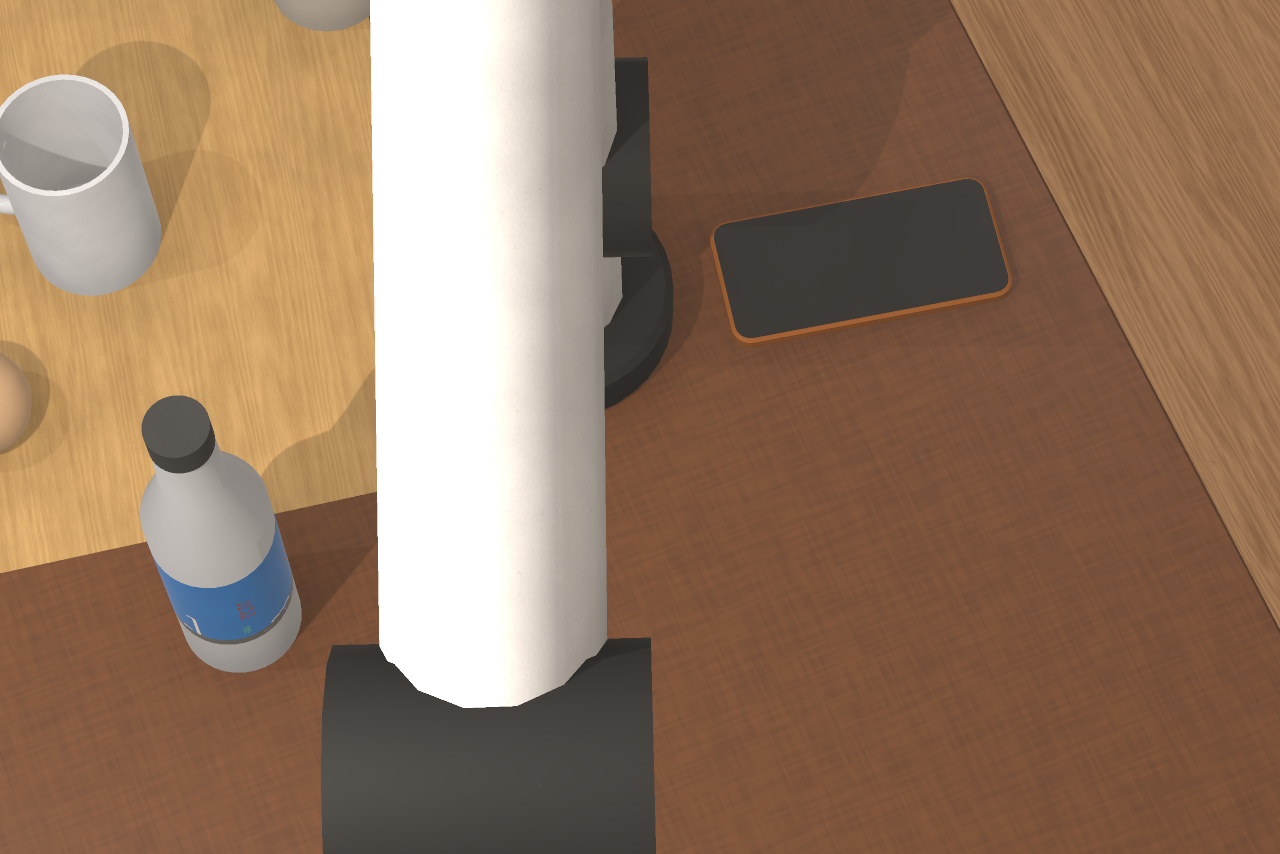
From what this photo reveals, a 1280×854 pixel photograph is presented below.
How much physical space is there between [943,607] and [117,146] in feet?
1.60

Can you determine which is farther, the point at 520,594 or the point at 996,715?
the point at 996,715

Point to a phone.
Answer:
[860, 261]

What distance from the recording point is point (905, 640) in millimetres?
1588

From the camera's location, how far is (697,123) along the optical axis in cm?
171.1

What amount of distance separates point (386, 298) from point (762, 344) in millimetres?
676

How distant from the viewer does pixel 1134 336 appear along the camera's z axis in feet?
8.74

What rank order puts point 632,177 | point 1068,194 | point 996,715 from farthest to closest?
point 1068,194 → point 996,715 → point 632,177

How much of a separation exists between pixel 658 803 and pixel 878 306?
0.952 feet

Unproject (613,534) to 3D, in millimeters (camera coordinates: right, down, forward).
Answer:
(-13, 54, 1613)

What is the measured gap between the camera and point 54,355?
5.439ft

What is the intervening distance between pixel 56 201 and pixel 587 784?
2.297ft

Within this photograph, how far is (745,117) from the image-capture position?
5.618 feet

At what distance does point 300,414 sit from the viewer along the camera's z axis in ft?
5.39

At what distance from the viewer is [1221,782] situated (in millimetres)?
1556

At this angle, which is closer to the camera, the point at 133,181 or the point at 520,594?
the point at 520,594

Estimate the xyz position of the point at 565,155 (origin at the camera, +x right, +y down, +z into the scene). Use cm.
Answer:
(-2.3, -8.4, 98.4)

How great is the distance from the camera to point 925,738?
1.57 metres
